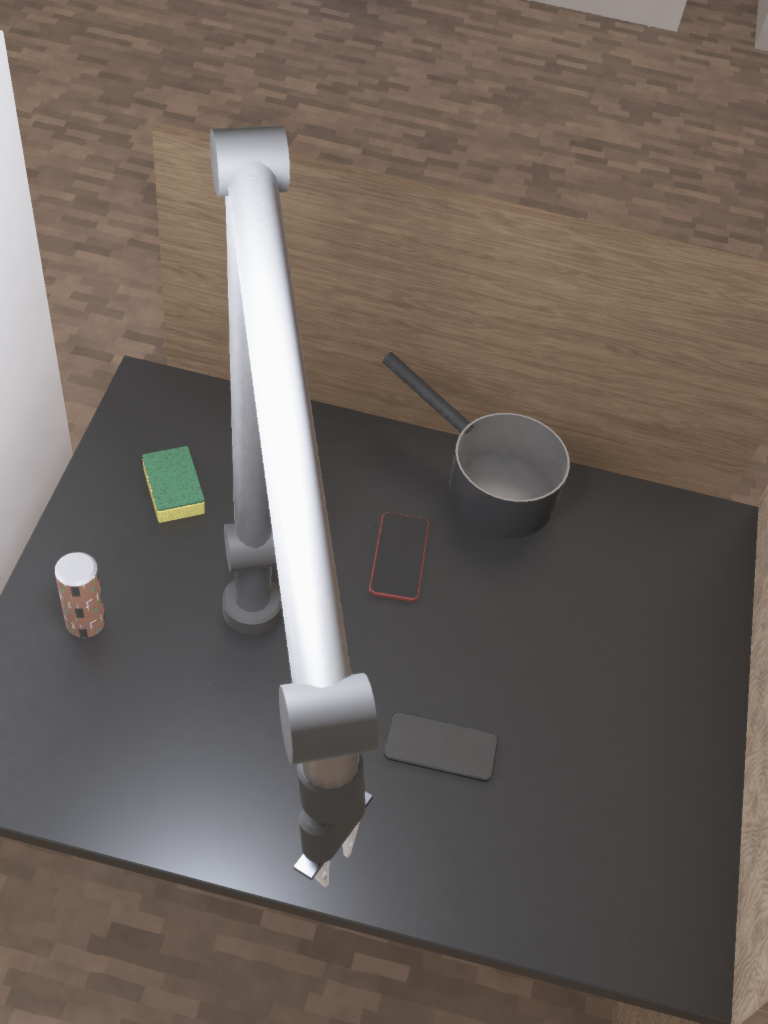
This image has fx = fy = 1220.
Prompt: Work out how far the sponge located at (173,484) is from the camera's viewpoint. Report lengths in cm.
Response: Roughly 179 cm from the viewpoint.

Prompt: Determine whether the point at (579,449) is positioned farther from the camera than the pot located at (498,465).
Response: Yep

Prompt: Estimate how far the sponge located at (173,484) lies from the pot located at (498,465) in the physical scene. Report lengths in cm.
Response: Roughly 50 cm.

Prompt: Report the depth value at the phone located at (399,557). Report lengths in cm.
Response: Maybe 178 cm.

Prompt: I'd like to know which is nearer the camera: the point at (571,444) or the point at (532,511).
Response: Closer: the point at (532,511)

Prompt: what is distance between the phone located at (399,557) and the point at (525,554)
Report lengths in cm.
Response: I get 19 cm.

